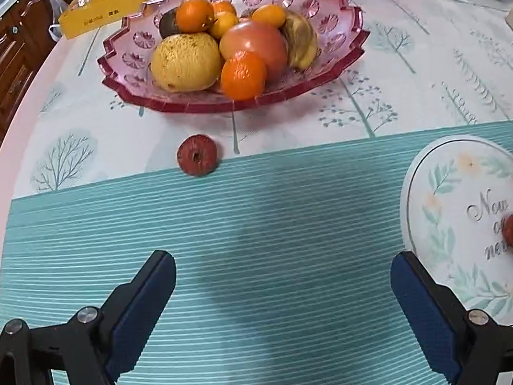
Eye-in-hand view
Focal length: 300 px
If I push the yellow box at [104, 5] from its left side, will it move toward the centre or away from the centre of the photo? toward the centre
If you had to point to where the pink tray at [338, 22] is, would you point left or right of centre? right
